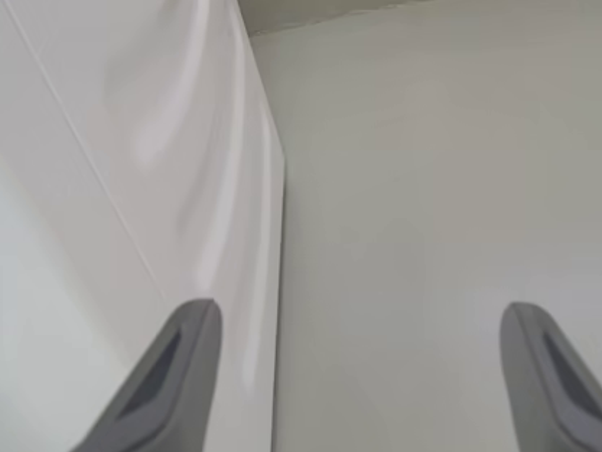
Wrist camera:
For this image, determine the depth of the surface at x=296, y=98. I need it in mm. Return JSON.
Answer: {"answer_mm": 899}
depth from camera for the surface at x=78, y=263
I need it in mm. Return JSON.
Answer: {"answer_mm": 277}
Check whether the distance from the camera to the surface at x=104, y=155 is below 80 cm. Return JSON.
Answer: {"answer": true}
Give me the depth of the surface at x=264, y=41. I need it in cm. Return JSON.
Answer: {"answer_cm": 104.7}
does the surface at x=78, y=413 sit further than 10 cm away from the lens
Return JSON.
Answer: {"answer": true}
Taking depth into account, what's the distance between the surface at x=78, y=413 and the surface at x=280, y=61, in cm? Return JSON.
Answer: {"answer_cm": 72.3}
